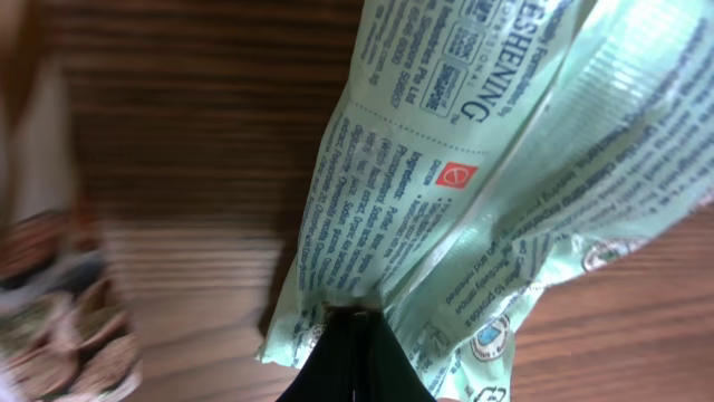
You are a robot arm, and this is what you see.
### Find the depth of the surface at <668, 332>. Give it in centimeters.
I'd estimate 13.6 centimeters.

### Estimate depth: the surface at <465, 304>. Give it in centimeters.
About 8.6 centimeters from the camera.

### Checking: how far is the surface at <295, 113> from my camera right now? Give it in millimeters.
It's roughly 78 millimeters from the lens.

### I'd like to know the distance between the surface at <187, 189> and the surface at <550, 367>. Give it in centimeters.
~14.3 centimeters

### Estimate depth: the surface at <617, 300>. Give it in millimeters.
The surface at <617, 300> sits about 123 millimeters away.

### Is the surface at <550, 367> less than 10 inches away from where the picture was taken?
Yes

